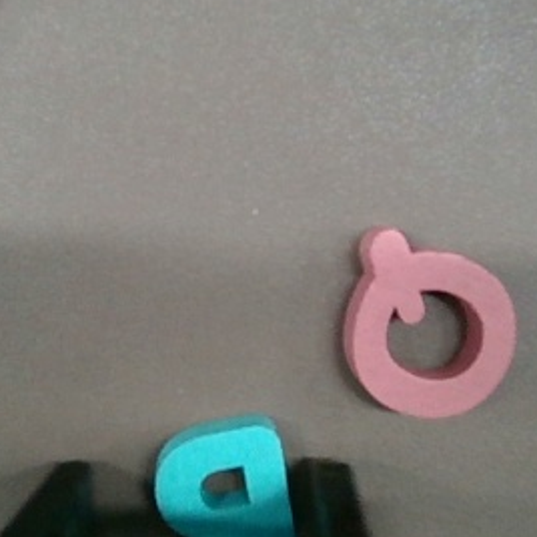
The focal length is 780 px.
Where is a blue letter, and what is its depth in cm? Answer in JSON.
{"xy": [229, 525], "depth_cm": 14.8}
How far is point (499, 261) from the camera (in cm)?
15.5
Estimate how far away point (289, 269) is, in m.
0.15
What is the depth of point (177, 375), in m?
0.15
